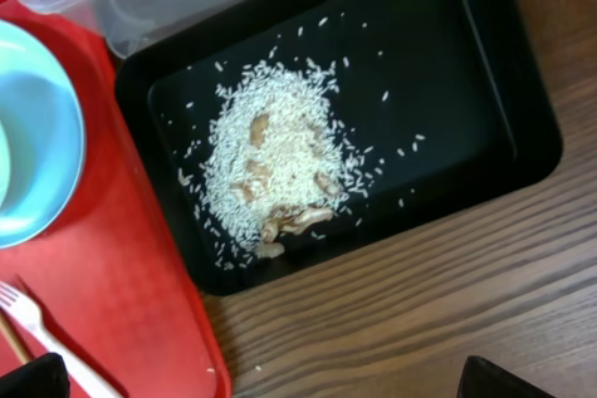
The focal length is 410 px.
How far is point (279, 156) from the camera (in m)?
0.311
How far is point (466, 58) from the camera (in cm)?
29.5
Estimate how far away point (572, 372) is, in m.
0.317
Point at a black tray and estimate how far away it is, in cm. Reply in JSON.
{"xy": [455, 68], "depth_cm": 29.6}
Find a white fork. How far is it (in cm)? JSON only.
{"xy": [8, 296], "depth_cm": 36.1}
